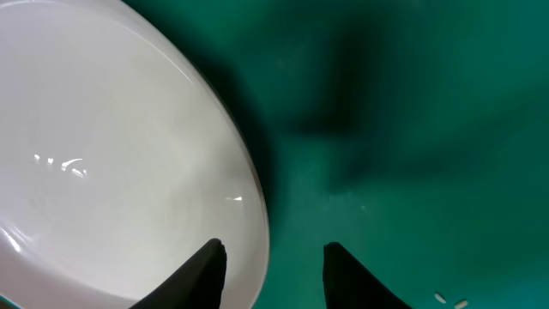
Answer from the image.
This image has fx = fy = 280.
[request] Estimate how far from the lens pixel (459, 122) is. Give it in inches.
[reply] 3.8 inches
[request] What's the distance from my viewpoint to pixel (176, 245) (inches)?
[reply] 5.3 inches
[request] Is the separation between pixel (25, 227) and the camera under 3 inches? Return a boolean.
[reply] False
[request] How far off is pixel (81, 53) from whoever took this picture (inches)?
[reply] 4.1 inches
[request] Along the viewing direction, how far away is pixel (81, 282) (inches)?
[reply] 6.4 inches
